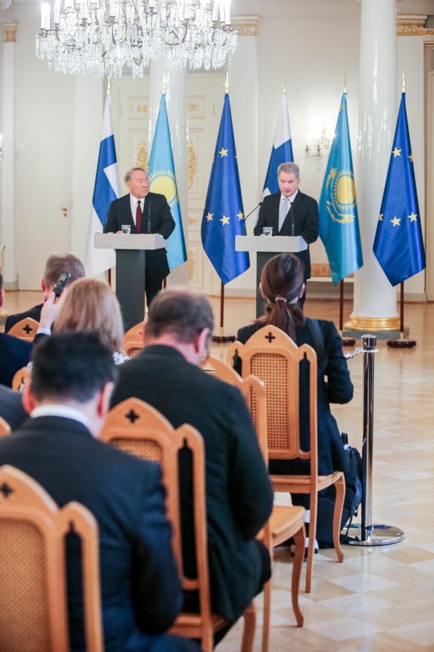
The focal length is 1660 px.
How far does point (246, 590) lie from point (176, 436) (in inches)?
25.7

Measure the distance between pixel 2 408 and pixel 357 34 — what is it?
73.0 feet

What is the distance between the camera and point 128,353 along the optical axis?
6742mm

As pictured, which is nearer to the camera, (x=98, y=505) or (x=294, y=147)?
(x=98, y=505)

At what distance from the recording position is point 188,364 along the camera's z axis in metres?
4.03

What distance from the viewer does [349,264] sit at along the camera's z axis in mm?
17328

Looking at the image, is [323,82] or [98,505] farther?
[323,82]

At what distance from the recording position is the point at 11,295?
89.6ft

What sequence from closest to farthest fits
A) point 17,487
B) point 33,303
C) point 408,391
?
point 17,487 → point 408,391 → point 33,303

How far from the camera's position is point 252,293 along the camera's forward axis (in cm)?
2683

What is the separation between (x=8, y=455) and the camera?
9.27ft

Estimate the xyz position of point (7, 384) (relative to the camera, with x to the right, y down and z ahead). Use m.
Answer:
(-0.81, 0.23, 6.40)

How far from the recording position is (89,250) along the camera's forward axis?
18.0 meters

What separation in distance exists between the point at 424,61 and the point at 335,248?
917 cm

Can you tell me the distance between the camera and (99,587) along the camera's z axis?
8.74ft

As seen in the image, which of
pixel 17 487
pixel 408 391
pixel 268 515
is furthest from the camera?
pixel 408 391

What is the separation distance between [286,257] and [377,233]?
11106 mm

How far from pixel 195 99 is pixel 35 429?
24.3m

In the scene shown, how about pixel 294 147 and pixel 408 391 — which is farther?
pixel 294 147

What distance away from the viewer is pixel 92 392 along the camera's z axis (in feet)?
9.75

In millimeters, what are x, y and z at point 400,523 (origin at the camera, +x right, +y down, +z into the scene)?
(827, 888, 7453)

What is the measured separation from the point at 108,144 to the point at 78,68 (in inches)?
74.3

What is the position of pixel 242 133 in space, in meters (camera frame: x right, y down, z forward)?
(0.40, -3.02, 26.02)
